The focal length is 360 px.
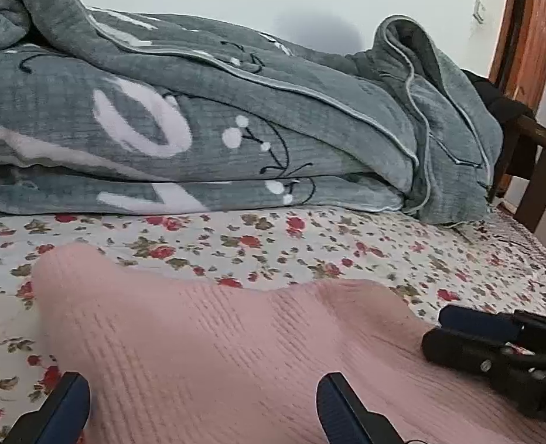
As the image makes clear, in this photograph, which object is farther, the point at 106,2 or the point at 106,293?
the point at 106,2

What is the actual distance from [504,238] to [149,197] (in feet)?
2.502

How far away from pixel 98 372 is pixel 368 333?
14.1 centimetres

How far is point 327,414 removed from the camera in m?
0.101

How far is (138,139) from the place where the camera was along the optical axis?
28.1 centimetres

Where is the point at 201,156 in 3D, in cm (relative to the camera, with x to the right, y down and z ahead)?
(-6.4, -6.2, 32.8)

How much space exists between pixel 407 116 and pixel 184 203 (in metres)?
0.421

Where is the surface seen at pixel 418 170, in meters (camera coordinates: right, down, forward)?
(0.245, -0.092, 0.567)

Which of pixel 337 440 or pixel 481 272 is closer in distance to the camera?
pixel 337 440

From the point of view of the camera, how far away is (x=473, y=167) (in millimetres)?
589

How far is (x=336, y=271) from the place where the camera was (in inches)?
12.98

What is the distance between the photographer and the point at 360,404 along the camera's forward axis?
93mm

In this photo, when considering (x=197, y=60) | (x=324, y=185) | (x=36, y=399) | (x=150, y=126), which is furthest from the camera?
(x=324, y=185)

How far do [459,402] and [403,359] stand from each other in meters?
0.040

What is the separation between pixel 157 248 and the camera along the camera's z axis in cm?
27.2

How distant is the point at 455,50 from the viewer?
1099 mm

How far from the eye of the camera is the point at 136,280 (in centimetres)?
16.0

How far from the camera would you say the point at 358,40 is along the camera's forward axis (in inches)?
33.08

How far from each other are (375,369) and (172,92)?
287mm

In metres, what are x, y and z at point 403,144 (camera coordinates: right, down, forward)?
(0.204, -0.123, 0.523)

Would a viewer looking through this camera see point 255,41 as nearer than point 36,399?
No

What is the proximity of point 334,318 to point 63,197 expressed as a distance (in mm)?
229

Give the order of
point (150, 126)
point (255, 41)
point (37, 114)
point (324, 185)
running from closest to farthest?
point (37, 114), point (150, 126), point (324, 185), point (255, 41)
